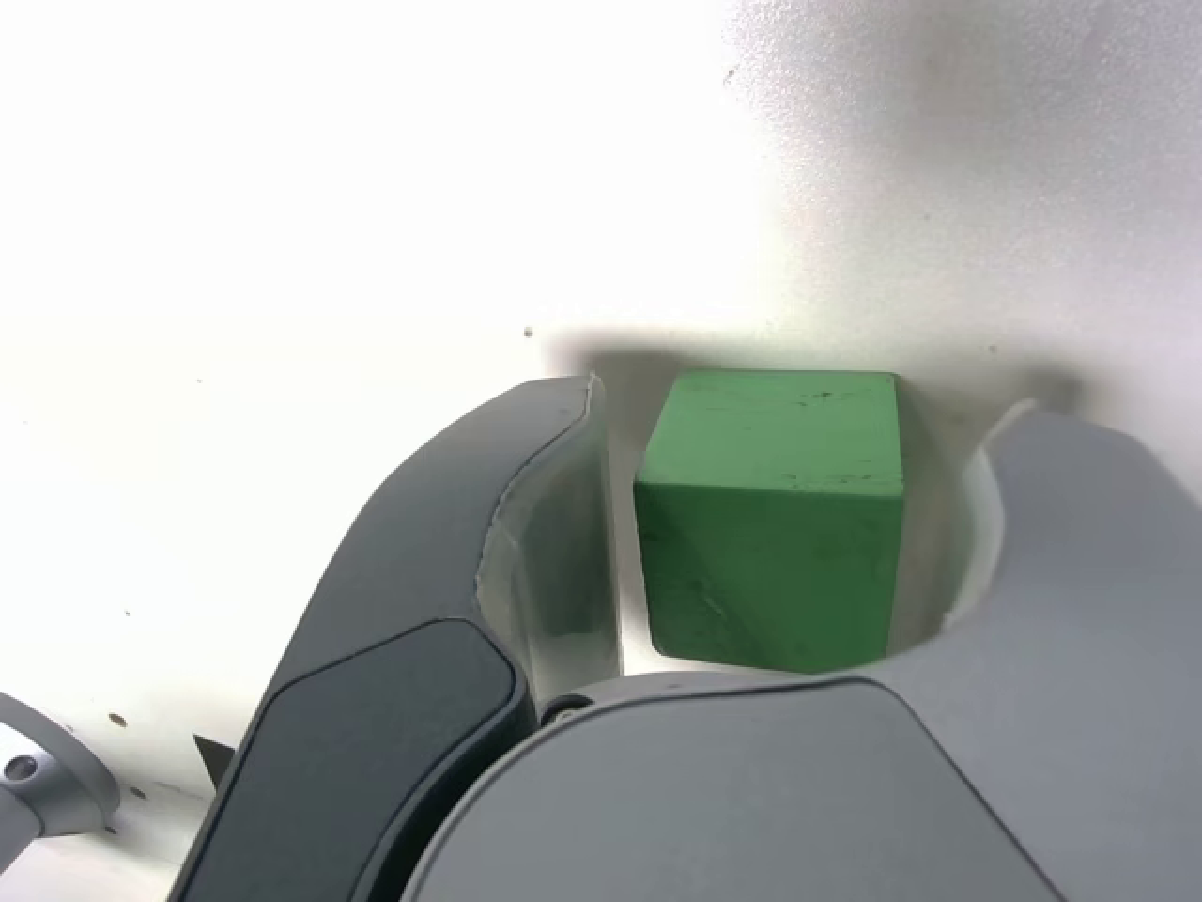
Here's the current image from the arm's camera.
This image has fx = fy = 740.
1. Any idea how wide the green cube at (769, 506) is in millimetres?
39
